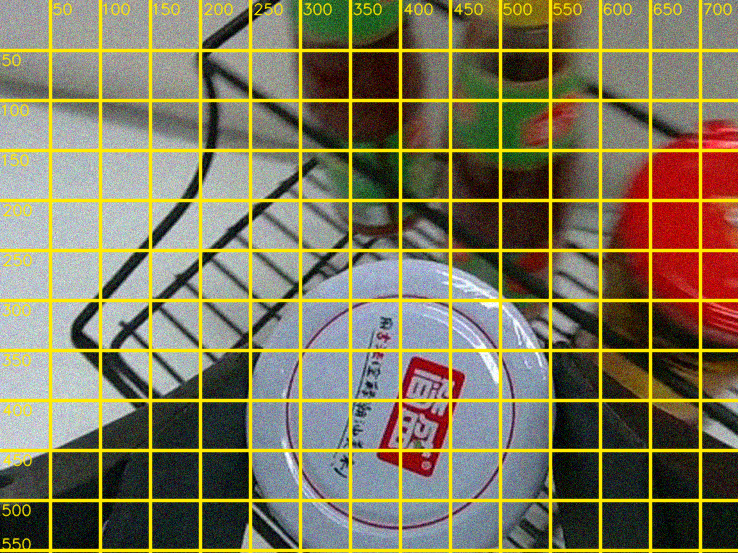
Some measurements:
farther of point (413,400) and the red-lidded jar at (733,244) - the red-lidded jar at (733,244)
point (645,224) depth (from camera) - 0.169 metres
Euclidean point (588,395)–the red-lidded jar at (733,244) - 0.087 metres
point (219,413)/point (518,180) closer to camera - point (219,413)
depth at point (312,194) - 0.531 metres
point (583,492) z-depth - 0.109 metres
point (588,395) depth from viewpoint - 0.106 metres
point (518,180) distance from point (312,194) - 0.346 metres
